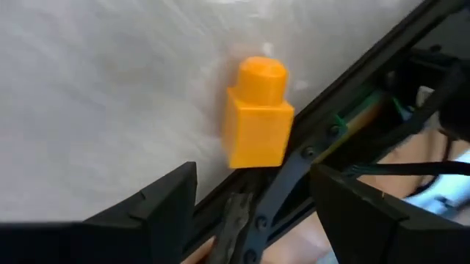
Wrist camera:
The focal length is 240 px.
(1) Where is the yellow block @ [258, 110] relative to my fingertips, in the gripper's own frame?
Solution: right: 0.3 centimetres; up: 2.2 centimetres; forward: 2.7 centimetres
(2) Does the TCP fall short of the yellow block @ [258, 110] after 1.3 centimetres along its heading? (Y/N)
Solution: Y
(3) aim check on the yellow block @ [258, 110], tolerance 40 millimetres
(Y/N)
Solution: Y
